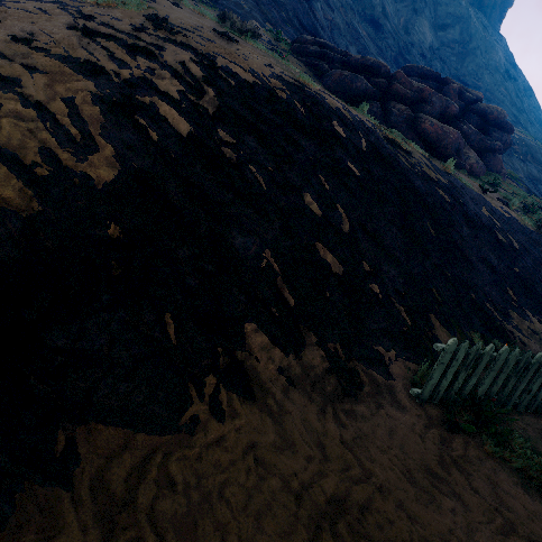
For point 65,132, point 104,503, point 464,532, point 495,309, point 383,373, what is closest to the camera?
point 104,503

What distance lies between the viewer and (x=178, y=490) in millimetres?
2541

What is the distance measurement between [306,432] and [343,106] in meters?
9.41

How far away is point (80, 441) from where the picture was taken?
8.19 feet

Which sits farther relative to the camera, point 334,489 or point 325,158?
point 325,158

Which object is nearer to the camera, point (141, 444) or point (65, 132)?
point (141, 444)

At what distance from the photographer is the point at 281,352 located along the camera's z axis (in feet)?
13.5

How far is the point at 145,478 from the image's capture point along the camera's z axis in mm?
2522

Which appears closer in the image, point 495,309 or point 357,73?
point 495,309

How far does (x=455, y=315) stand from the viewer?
745 cm

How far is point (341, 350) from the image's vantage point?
15.4ft

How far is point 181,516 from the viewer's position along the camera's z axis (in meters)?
2.39

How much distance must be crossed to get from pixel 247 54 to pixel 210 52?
177 centimetres

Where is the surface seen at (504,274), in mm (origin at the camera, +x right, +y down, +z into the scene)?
(6826, 137, 10509)

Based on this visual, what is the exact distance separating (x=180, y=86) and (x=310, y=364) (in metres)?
5.22

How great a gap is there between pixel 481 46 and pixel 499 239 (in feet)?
184

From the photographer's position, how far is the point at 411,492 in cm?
321

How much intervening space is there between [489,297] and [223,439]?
347 inches

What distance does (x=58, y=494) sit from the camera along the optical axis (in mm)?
2203

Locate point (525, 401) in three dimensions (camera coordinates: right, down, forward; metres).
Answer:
(3.93, 2.02, 5.40)

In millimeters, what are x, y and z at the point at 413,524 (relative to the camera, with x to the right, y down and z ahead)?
(1206, 2151, 2880)

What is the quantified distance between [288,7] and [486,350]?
27.8 meters

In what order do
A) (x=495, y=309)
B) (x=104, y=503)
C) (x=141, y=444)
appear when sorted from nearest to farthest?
(x=104, y=503)
(x=141, y=444)
(x=495, y=309)
